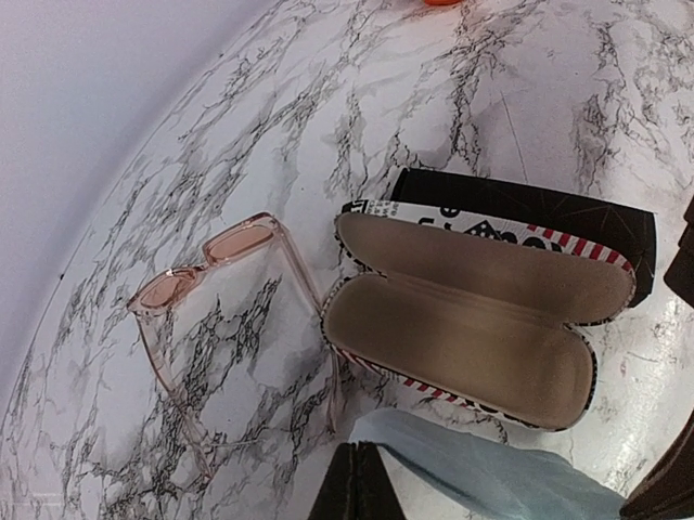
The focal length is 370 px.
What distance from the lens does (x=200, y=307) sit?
0.923 feet

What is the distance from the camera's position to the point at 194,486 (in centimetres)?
22.1

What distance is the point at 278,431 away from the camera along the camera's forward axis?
22.1 centimetres

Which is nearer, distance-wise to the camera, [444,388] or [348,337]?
[444,388]

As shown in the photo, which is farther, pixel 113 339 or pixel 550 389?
pixel 113 339

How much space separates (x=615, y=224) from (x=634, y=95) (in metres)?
0.172

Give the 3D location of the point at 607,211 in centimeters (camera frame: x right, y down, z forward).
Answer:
(14.7, -3.2, 17.6)

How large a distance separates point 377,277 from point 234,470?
166 mm

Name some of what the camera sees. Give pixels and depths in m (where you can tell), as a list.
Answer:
- black case (521, 200): 0.196 m
- pale blue cloth (477, 471)
- striped case (466, 325): 0.198 m
- marble desk (488, 87): 0.281 m

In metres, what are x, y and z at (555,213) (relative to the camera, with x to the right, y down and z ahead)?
(0.115, -0.030, 0.186)

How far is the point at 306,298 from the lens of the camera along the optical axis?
25.4 centimetres

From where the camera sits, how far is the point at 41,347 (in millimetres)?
346

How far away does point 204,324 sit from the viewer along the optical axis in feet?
0.898

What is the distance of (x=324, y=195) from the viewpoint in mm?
285

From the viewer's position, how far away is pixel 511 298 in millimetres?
188

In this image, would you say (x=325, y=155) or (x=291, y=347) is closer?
(x=291, y=347)

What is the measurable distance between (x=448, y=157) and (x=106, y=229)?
39.4 cm

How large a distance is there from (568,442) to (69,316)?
1.615 ft
